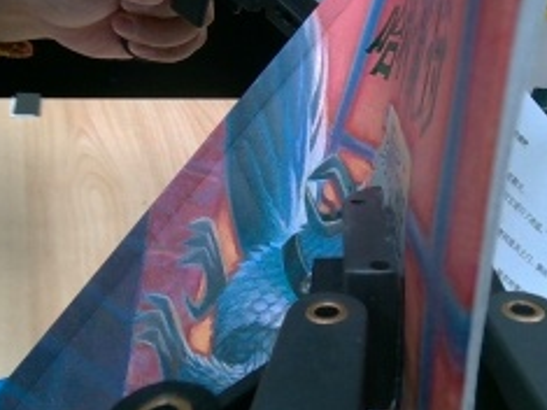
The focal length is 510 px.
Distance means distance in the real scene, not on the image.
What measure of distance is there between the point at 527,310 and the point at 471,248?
21 millimetres

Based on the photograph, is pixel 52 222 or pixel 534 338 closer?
pixel 534 338

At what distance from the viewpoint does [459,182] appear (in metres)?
0.06

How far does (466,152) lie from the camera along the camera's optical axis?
0.187 ft

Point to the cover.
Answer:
(327, 180)

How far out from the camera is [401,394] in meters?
0.08

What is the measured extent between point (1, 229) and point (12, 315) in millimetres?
82

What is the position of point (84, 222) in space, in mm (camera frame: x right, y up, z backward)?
(-133, -12, -389)

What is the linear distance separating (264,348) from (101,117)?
431 mm

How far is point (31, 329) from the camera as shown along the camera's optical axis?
30.6 centimetres

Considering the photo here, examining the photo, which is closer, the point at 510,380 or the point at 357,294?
the point at 510,380

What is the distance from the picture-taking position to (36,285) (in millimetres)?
333

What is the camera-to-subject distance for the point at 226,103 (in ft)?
1.95

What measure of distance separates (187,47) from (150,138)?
239 mm

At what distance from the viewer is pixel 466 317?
5.8cm

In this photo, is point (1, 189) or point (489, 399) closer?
point (489, 399)

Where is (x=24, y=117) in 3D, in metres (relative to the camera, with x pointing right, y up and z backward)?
(-0.225, 0.081, -0.502)

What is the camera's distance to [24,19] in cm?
27.3
